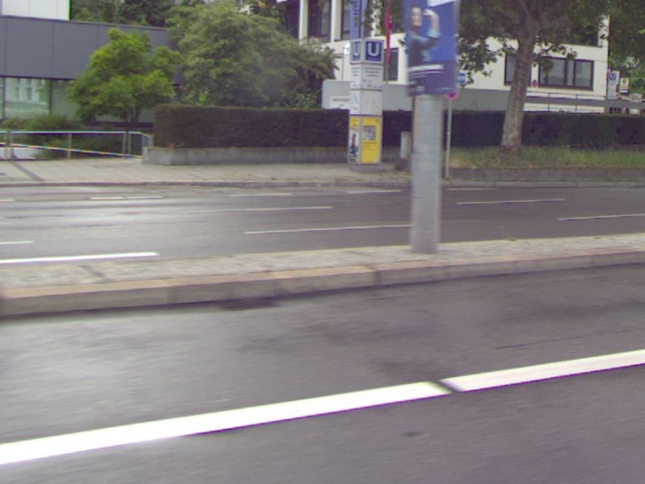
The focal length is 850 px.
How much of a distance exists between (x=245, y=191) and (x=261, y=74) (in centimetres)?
1704

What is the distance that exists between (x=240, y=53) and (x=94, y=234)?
78.1 feet

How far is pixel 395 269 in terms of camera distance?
837 centimetres

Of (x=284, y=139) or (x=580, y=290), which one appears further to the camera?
(x=284, y=139)

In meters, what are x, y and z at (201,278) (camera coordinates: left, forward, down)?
(1.02, 7.51, 0.29)

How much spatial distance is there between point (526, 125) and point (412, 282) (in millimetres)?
25755

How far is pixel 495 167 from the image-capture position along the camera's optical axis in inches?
952

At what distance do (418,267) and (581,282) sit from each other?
1.71 metres

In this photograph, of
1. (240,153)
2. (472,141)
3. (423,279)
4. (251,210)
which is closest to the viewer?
(423,279)

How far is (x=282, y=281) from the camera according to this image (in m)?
7.86

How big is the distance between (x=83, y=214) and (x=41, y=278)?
6.95m

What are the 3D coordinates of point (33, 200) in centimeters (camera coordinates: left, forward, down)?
(528, 1612, -77)

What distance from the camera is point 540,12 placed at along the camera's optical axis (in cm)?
2555

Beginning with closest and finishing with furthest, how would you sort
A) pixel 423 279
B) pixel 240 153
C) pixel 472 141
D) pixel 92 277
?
pixel 92 277 → pixel 423 279 → pixel 240 153 → pixel 472 141

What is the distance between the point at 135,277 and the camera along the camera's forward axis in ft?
23.9

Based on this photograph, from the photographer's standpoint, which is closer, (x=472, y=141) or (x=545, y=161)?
(x=545, y=161)

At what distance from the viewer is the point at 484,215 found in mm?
14827

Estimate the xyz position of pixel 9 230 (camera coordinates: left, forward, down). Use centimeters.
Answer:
(417, 1187, -18)

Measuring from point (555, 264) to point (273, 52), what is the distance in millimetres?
29009

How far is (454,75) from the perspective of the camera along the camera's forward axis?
8.84 m

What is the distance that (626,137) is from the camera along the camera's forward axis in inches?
1386

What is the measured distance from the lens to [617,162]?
1004 inches
